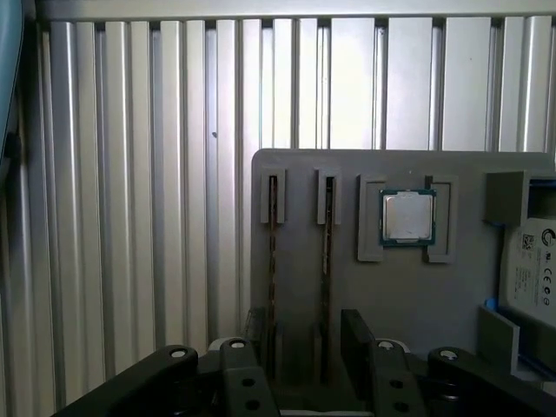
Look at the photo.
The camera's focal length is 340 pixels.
Tell me how far into the scene the ram located at (327,252) sits, measured from the camera. Report lengths in centimetres.
Answer: The depth is 23.5 cm.
What's the as-the-crow-flies distance from pixel (39,170) to pixel (58,115)? Report lengths in centimetres.
Answer: ~4.3 cm
Give me the depth of the worktop located at (131,218). Report lengths in centimetres.
Answer: The worktop located at (131,218) sits about 25.0 cm away.
What depth would a depth sensor at the camera report for the grey holder located at (300,186)? Report lengths in centimetres.
Answer: Roughly 23.7 cm.
